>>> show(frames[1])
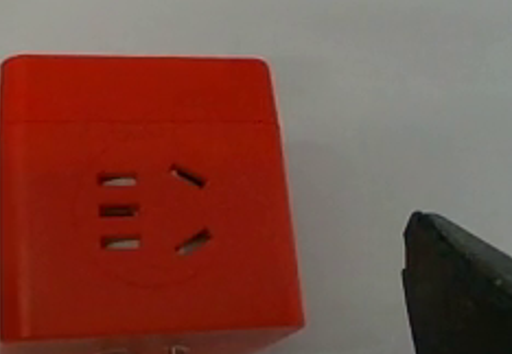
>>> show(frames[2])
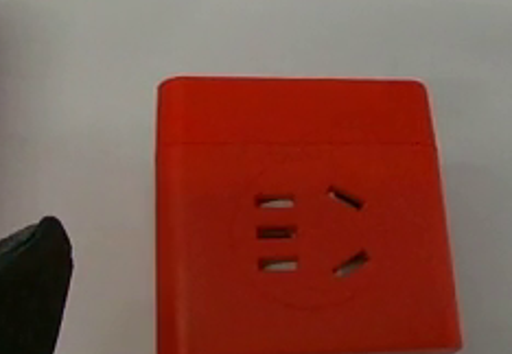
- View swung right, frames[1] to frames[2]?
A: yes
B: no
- B
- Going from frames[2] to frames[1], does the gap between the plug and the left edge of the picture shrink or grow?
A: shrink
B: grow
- A
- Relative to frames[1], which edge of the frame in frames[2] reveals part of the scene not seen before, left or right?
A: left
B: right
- A
